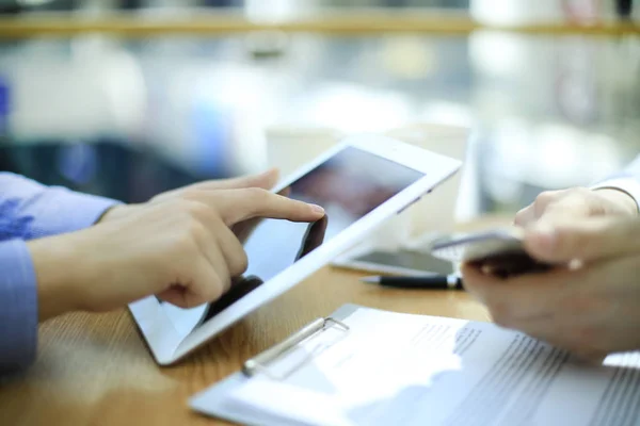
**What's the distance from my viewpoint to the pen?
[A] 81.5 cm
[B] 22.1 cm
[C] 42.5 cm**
[A] 81.5 cm

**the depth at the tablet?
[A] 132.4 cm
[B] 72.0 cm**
[B] 72.0 cm

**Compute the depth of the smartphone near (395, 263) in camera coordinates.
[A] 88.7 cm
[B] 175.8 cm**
[A] 88.7 cm

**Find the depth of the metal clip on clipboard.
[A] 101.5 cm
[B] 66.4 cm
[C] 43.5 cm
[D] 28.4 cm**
[B] 66.4 cm

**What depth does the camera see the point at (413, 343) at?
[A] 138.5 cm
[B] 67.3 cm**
[B] 67.3 cm

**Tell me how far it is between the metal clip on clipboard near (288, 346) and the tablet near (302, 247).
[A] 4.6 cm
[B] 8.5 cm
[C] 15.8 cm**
[B] 8.5 cm

